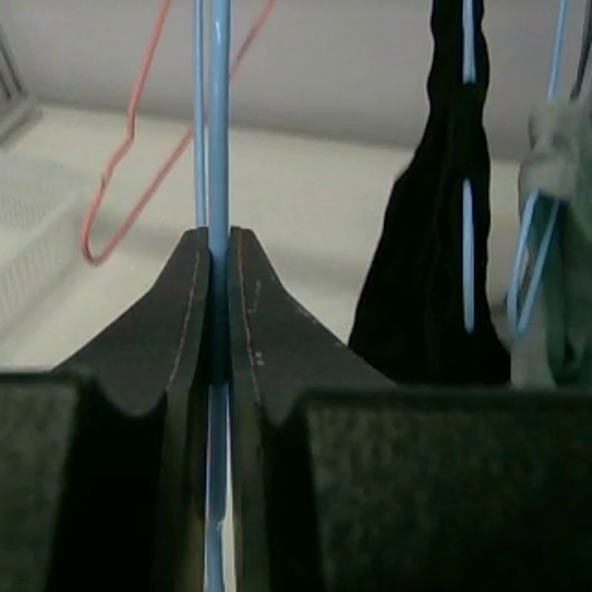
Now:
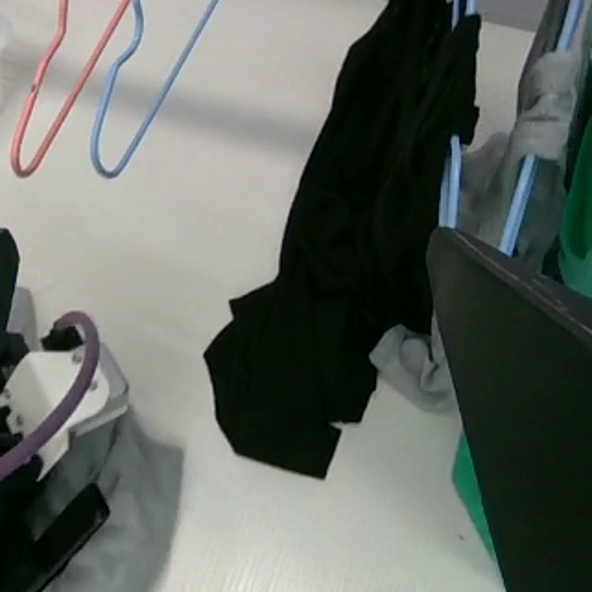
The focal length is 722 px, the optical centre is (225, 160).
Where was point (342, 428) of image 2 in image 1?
hidden
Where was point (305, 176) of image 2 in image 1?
[360, 306]
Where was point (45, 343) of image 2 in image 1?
hidden
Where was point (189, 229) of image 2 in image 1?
hidden
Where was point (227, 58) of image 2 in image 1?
[283, 210]
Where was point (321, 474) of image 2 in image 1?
out of view
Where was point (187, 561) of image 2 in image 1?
out of view
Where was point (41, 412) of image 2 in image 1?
hidden
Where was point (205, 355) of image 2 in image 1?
hidden
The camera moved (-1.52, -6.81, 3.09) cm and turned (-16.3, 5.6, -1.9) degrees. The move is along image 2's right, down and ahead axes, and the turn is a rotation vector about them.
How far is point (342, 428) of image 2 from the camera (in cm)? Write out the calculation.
Match in image 1: hidden, so can't triangulate
Depth by eye: about 54.5 cm
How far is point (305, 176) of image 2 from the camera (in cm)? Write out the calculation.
Match in image 1: (360, 306)
Lens distortion: small
Corrected for the turn = (360, 306) rotated by (16.3, -5.6, 1.9) degrees = (285, 101)
Parallax in y = 101 - 176 = -75 px
Pixels from centre = 101 - 160 = -59 px
Depth = (focal length * move down - pixels from centre * move ahead) / parallax = (722 * (-6.81) - (-59) * 3.09) / (-75) = (-4916.82 - (-182.31)) / (-75) = -4734.51 / (-75) = 63.1 cm
